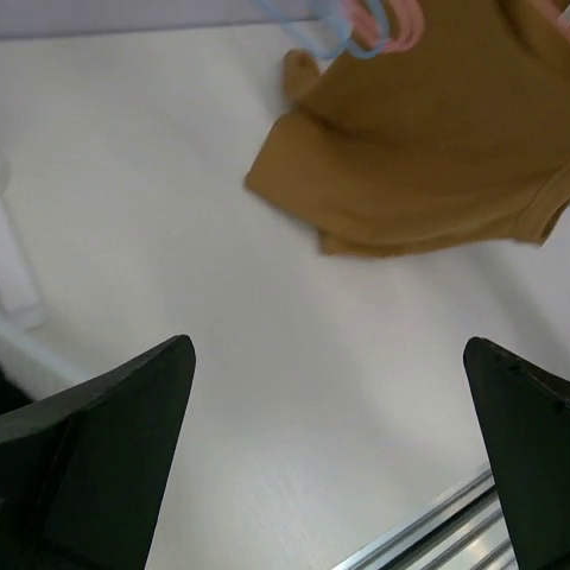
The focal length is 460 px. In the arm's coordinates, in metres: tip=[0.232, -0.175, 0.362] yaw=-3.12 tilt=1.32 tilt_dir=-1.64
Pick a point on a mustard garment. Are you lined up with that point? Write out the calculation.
Mustard garment: at (460, 139)
Going straight down, the gripper lands at: (219, 454)
Error right in the picture ≈ 0.180 m
Error up in the picture ≈ 0.281 m
Picture right, in the arm's axes = (cos(yaw), sin(yaw)) = (cos(-3.12), sin(-3.12)) = (-1.000, -0.022)
Picture up, in the arm's axes = (-sin(yaw), cos(yaw)) = (0.022, -1.000)
Move = error right * picture right + error up * picture up = 0.180 * (-1.000, -0.022) + 0.281 * (0.022, -1.000) = (-0.174, -0.285) m
Target = tip + move = (0.232, -0.175) + (-0.174, -0.285) = (0.058, -0.460) m
Length of the move = sqrt((-0.174)^2 + (-0.285)^2) = 0.334 m
Lined up (within 0.02 m)? 0.334 >= 0.02, so no
